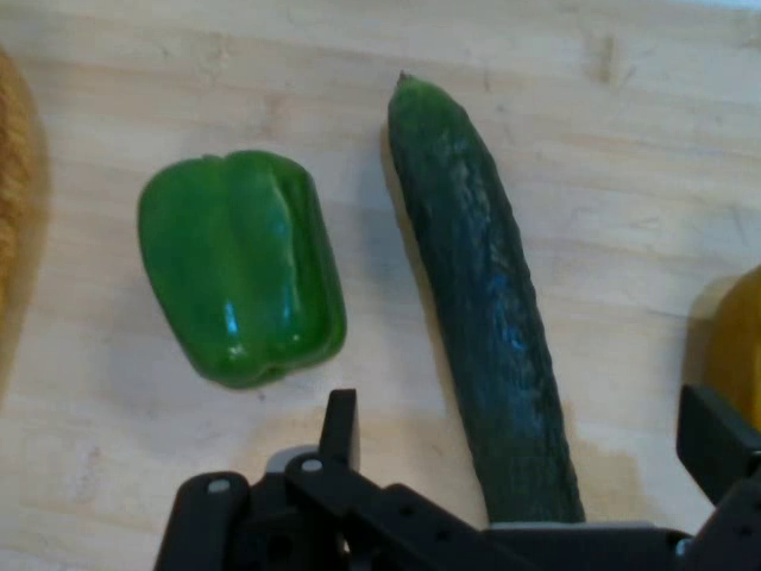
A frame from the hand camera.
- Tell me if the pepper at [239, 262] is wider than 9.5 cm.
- No
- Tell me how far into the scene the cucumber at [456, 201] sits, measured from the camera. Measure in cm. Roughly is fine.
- Close to 26 cm.
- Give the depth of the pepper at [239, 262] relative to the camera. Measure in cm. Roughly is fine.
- Depth: 25 cm.
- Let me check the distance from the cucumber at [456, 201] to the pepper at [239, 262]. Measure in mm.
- They're about 81 mm apart.
